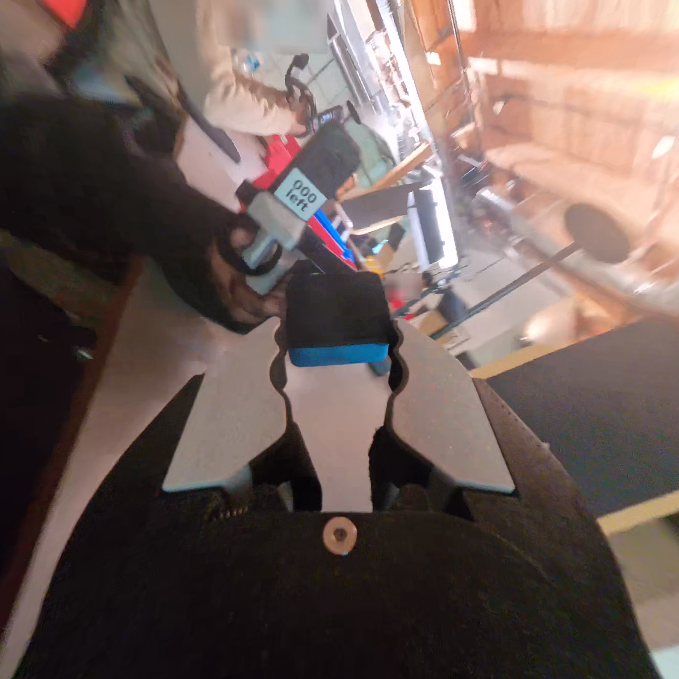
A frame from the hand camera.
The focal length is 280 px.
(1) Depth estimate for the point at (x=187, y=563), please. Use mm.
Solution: Approximately 46 mm
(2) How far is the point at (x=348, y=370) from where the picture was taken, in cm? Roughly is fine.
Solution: Approximately 54 cm
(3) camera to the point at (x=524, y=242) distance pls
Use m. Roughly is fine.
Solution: Approximately 4.17 m
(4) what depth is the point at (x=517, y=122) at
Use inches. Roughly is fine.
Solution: Approximately 155 in
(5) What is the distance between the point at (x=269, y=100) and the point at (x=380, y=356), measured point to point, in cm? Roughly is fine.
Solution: Approximately 101 cm
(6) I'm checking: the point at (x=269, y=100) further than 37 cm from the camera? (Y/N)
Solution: Y
